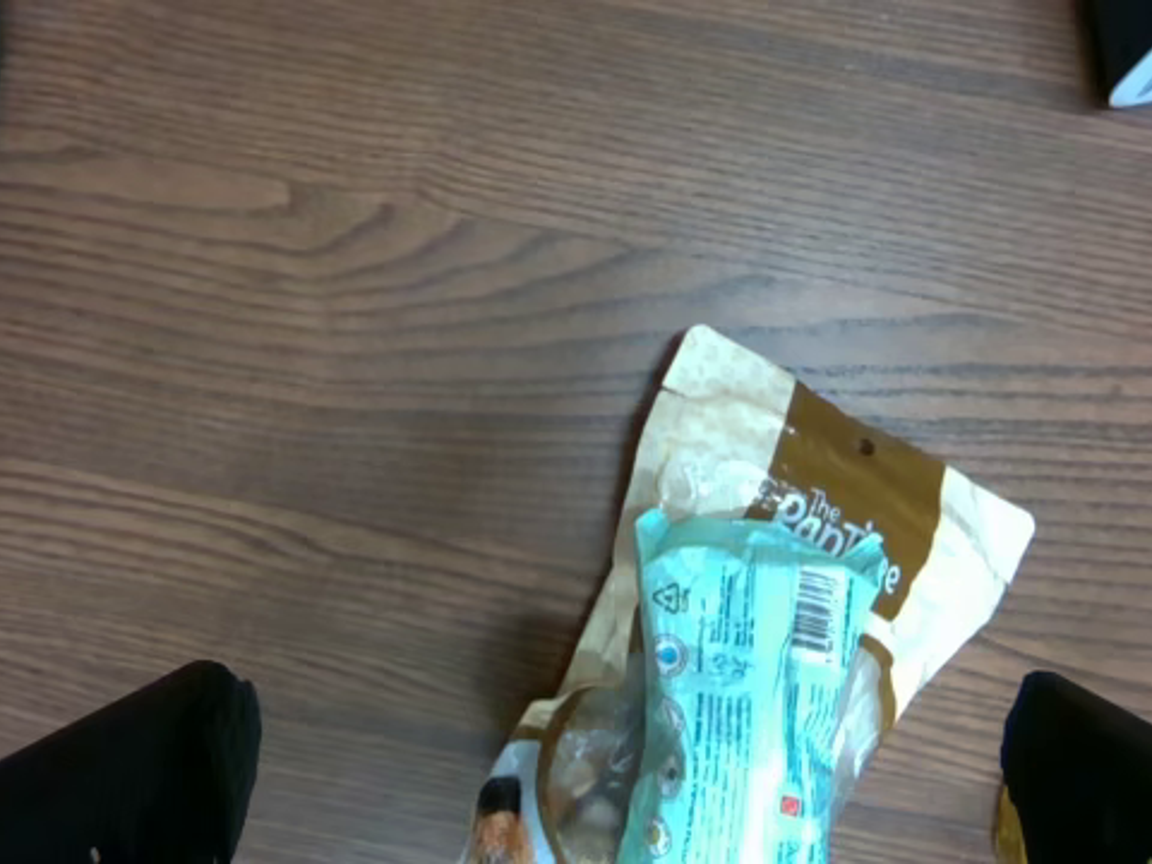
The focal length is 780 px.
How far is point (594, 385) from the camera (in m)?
0.30
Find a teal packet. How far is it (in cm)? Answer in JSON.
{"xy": [754, 601], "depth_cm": 24.3}
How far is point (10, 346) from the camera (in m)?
0.30
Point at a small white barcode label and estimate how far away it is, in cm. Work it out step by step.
Pixel: (819, 591)
Opposite edges: (813, 662), (825, 569)
Apparent size = sqrt((825 - 813)^2 + (662 - 569)^2) = 94 px
Physical size ≈ 2.9 cm
Distance = focal length * physical size / apparent size = 780 * 2.9 / 94 = 24.1 cm
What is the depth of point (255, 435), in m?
0.30
